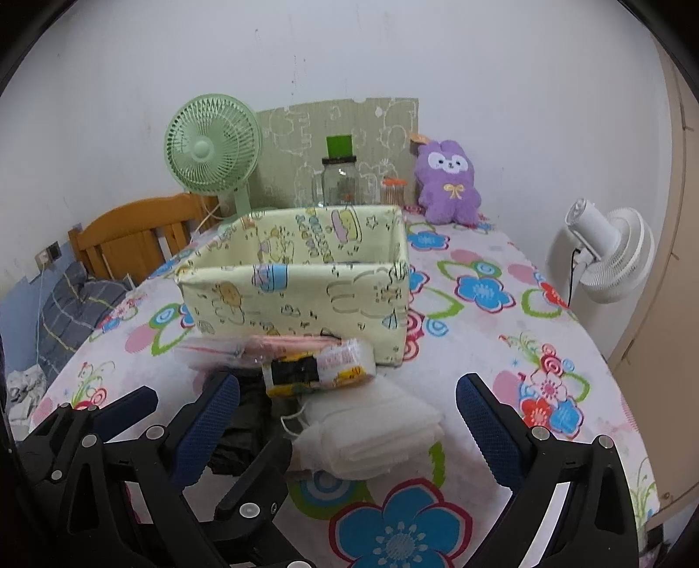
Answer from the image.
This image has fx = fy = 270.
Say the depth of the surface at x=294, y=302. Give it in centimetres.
Depth: 19.7 centimetres.
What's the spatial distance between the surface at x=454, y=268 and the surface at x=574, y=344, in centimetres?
It's about 19.8 centimetres.
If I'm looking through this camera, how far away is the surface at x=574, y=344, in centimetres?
That's 21.5 centimetres.
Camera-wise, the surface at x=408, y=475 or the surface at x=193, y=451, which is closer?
The surface at x=193, y=451 is closer.
